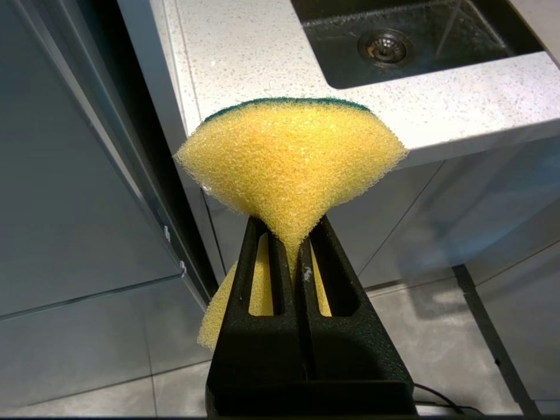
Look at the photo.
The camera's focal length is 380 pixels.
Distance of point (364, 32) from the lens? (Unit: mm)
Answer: ~832mm
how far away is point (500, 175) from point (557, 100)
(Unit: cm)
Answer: ~14.9cm
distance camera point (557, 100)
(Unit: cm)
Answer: ~45.9cm
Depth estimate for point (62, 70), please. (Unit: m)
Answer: ~0.149m
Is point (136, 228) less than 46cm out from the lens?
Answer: Yep
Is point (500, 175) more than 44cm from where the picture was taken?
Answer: Yep
